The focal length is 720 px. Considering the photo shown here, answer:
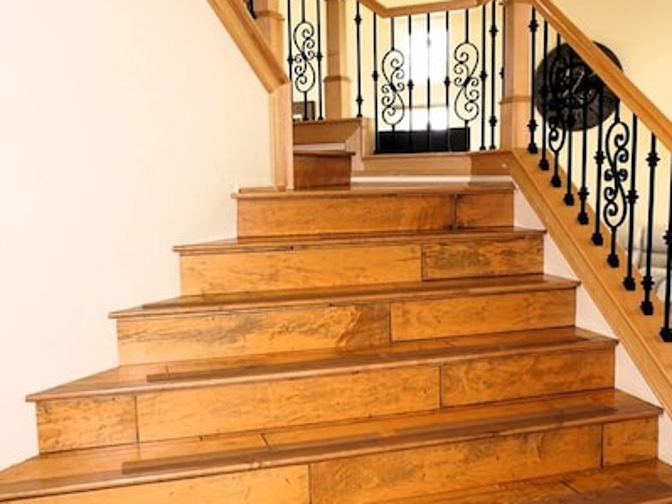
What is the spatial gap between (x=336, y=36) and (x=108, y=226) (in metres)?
2.93

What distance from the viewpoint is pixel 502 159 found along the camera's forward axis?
3581 millimetres

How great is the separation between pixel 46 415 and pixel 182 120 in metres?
1.24

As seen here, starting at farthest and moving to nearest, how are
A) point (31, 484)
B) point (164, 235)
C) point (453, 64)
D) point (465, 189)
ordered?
point (453, 64), point (465, 189), point (164, 235), point (31, 484)

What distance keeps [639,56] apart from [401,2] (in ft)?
7.41

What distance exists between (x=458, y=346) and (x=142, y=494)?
118 centimetres

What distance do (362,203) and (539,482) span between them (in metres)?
1.42

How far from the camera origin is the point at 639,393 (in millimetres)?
2518

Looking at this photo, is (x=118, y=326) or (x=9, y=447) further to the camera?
(x=118, y=326)

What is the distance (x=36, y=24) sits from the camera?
2.15m

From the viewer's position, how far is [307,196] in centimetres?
311

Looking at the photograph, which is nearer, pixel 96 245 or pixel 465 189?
pixel 96 245

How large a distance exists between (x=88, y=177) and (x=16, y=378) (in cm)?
68

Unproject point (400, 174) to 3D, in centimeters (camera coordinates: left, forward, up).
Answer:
(-40, 456, 49)

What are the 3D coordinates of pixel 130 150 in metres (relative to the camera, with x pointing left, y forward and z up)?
(0.72, 2.53, 0.35)

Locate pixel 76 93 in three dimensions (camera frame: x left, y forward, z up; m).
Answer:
(0.83, 2.30, 0.50)

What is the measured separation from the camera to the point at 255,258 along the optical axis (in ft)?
9.09

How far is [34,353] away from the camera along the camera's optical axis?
7.04ft

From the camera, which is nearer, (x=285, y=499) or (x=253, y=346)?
(x=285, y=499)

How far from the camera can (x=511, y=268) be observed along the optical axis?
3.04 meters

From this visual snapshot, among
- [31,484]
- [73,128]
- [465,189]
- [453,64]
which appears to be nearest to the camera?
[31,484]

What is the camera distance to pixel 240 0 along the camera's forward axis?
119 inches

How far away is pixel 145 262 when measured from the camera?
259 centimetres
